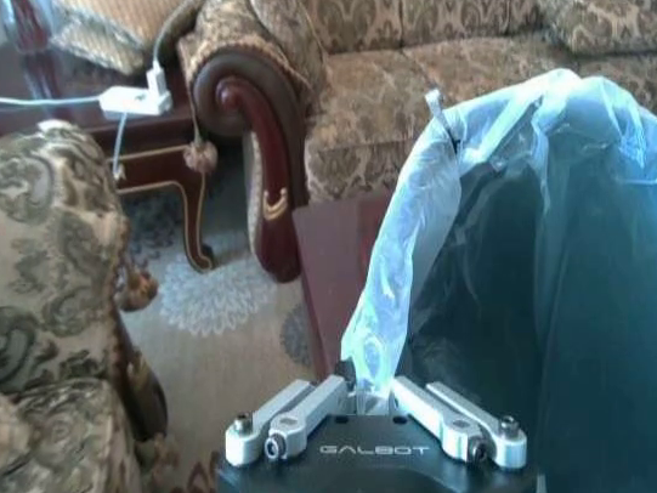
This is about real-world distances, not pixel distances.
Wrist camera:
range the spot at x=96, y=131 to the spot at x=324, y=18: 92.1 centimeters
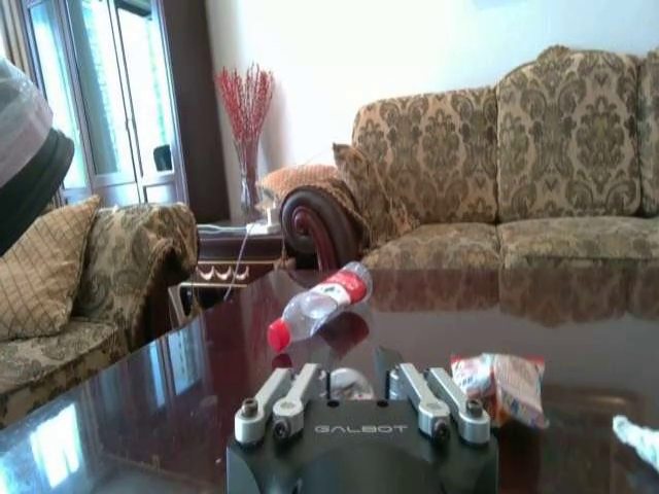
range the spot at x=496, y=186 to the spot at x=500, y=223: 13.4 centimeters
